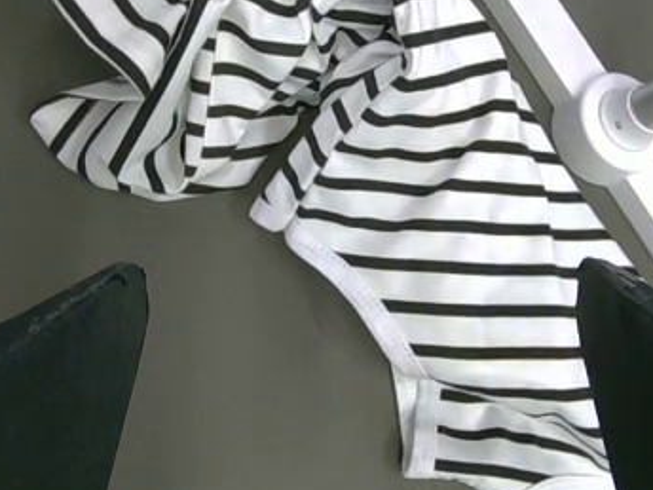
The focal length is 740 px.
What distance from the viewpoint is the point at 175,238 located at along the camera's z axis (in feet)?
1.127

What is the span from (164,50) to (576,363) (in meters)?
0.224

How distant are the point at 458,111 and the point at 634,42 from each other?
183 millimetres

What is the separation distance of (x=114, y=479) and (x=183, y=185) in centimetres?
12.7

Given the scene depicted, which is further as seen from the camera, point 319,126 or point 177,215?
point 177,215

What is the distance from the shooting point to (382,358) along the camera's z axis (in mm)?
359

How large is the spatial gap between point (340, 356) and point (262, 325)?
4.0 centimetres

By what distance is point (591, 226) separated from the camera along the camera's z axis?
35.5 centimetres

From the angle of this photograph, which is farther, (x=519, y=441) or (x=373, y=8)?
(x=519, y=441)

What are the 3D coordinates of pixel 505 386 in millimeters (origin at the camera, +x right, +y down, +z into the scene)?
(79, 62, 329)

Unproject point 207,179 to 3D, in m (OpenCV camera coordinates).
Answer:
(-0.054, -0.030, 0.340)

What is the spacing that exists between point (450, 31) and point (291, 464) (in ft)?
0.668

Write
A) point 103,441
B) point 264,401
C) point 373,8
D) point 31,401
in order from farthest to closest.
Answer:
point 264,401 > point 373,8 > point 103,441 > point 31,401

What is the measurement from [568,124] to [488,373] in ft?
0.486

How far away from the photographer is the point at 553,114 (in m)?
0.405

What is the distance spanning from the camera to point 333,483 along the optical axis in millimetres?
345

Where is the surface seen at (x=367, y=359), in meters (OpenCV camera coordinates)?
(0.020, 0.054, 0.357)

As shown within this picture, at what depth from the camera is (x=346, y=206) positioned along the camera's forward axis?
0.328m

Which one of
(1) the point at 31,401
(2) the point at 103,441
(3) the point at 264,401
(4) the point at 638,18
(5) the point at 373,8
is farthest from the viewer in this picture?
(4) the point at 638,18

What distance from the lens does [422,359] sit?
0.327 m

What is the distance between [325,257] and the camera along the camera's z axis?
33.5 cm

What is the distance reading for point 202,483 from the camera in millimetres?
330
